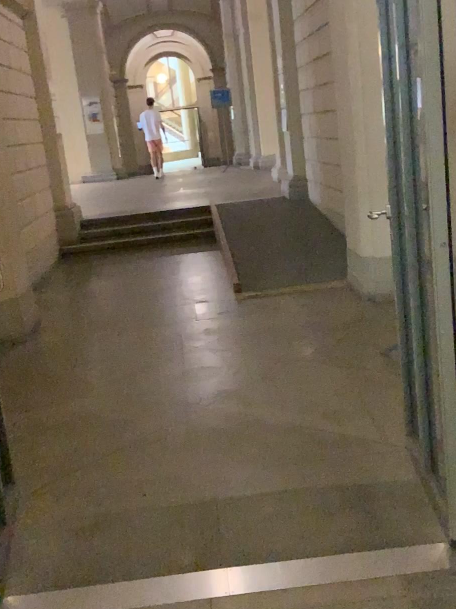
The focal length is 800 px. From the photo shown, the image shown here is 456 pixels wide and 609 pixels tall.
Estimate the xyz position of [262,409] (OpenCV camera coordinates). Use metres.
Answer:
(0.18, 0.54, 4.12)

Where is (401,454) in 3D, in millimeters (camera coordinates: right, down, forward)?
(735, 635, 3408)

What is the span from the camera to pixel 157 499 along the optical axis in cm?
324

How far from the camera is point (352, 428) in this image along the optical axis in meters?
3.77

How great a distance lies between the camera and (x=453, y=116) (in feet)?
7.50

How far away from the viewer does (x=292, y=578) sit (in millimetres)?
2572

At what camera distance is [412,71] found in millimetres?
2537

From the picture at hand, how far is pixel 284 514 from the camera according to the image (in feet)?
9.88

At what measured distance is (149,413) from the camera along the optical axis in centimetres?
422

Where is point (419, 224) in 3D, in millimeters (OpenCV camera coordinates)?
(634, -262, 2648)

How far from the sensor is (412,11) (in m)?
2.45

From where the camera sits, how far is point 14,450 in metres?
3.87
